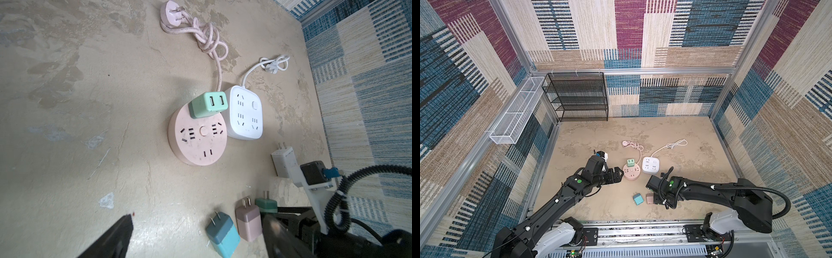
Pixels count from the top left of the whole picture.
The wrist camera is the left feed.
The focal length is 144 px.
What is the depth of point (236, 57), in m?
0.360
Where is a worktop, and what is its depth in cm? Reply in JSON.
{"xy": [89, 111], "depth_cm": 18.4}
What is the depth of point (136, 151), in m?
0.204
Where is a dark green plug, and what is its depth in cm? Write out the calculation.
Pixel: (266, 204)
Edges: (255, 202), (276, 202)
Span in pixels = 276 − 255 = 21 px
True span ≈ 4.2 cm
Distance = focal length × true span ÷ span in pixels = 144 × 4.2 ÷ 21 = 28.8 cm
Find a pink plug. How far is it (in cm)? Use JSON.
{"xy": [248, 219], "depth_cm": 25.4}
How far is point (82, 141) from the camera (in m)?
0.175
